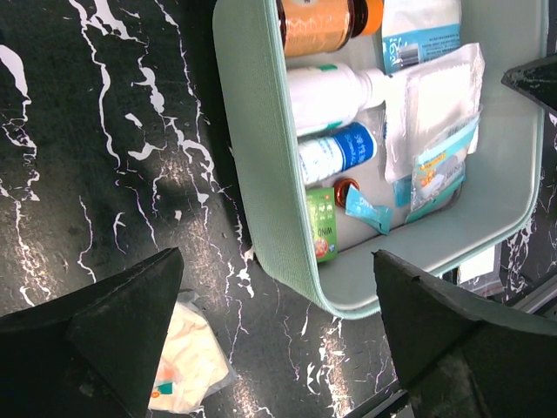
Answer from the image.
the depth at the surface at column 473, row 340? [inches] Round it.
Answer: 3in.
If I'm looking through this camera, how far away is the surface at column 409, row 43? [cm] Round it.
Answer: 28cm.
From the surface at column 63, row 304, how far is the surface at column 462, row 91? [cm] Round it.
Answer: 33cm.
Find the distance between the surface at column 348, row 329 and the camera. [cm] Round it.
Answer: 33cm.
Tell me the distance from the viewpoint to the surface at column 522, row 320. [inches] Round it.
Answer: 3in.
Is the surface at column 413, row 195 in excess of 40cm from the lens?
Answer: Nope.
